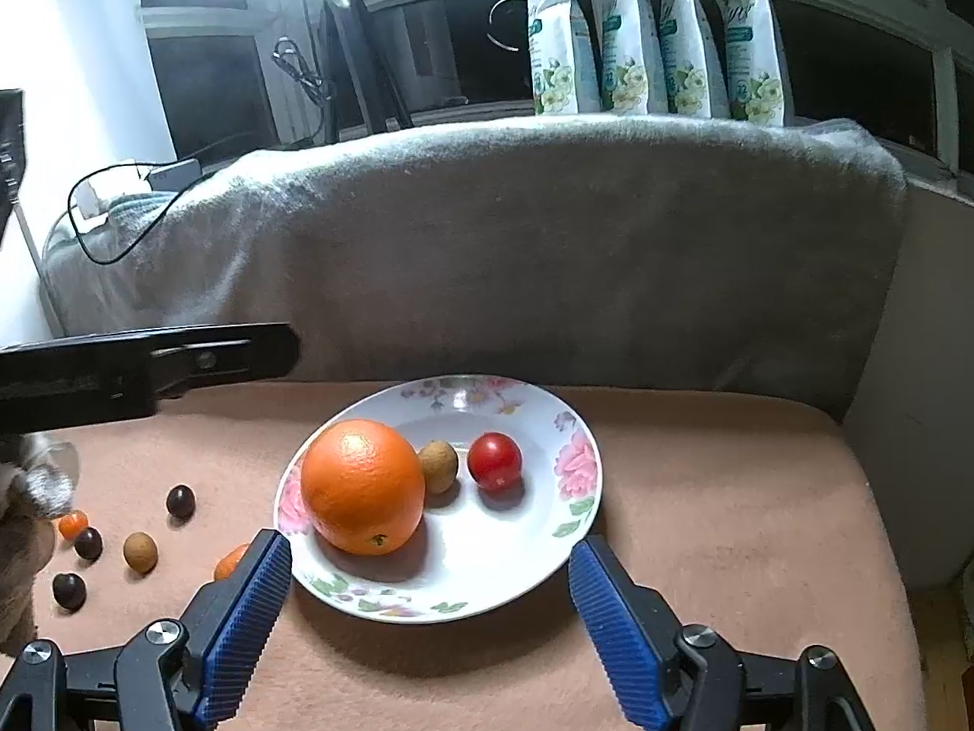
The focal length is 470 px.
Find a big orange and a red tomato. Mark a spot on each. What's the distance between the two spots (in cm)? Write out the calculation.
Big orange: pixel (362, 478), depth ≈ 21.4 cm
Red tomato: pixel (493, 461), depth ≈ 24.9 cm
Difference in the image plane ≈ 6.5 cm
Depth difference = 24.9 − 21.4 = 3.5 cm
Straight-line distance = √(difference in the image plane² + depth difference²) = √(6.5² + 3.5²) = 7.4 cm
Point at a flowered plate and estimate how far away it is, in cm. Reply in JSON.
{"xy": [480, 550], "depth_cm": 23.2}
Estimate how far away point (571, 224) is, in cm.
24.2
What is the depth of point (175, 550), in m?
0.27
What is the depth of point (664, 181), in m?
0.21
